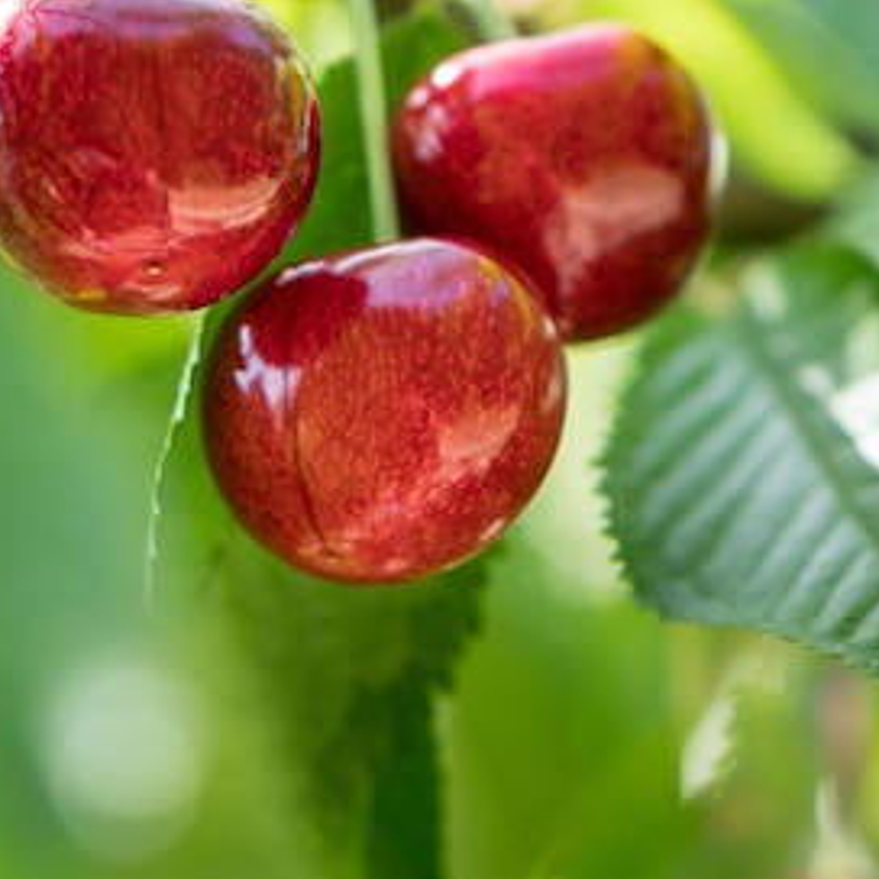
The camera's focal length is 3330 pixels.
Q1. Estimate the distance from the camera to the cherry stem near 363,24.
A1. 9.6 inches

Q2. The green leaf near 321,625 is how far from the ripe red cherry near 130,140?
A2. 1.9 inches

Q3. which of the ripe red cherry near 130,140 and the spot at pixel 767,424 does the camera see from farther away
A3. the spot at pixel 767,424

Q4. Based on this photo, what's the distance between the cherry stem near 363,24 and the cherry cluster near 357,334?
A4. 1.3 inches

Q5. In this picture, how far from the camera is the green leaf near 321,625?
A5. 9.5 inches

Q6. Determine the distance from the spot at pixel 593,101 to the spot at pixel 767,424.
A6. 1.1 inches

Q7. Compare the depth of the spot at pixel 667,363 and the spot at pixel 114,211. Which is farther?
A7. the spot at pixel 667,363

Q8. Roughly how far is the spot at pixel 114,211 from the spot at pixel 667,363 in the actual scene?
A8. 2.7 inches

